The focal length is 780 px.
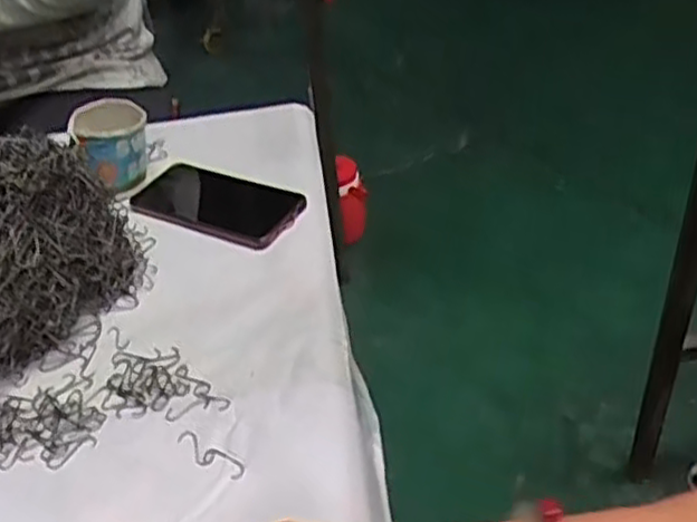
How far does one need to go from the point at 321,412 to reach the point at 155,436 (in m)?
0.119

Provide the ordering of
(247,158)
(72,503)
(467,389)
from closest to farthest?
(72,503) → (247,158) → (467,389)

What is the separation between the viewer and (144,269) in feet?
2.294

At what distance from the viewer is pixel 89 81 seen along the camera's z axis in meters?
1.070

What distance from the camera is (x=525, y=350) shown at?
1.543 metres

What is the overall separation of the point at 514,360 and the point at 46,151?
44.66 inches

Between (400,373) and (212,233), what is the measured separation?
0.996 meters

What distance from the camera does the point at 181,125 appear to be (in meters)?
0.848

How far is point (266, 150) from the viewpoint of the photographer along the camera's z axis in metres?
0.804

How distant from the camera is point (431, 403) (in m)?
1.646

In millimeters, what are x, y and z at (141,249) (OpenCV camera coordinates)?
(-189, -11, 715)

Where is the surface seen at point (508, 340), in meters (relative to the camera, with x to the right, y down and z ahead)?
(0.314, 0.157, 1.524)

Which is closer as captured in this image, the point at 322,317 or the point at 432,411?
the point at 322,317

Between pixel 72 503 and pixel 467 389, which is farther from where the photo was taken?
pixel 467 389

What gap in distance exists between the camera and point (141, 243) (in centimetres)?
72.3

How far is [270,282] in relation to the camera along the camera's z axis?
0.672 metres

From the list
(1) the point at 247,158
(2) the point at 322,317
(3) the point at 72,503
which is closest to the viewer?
(3) the point at 72,503

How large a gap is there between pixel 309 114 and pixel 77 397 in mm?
426

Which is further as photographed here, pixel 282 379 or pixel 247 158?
pixel 247 158

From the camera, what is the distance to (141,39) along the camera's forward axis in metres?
1.141

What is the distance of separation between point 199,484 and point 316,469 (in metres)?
0.079

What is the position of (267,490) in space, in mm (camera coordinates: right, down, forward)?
(-54, 152, 517)

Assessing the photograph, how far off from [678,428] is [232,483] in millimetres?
1456
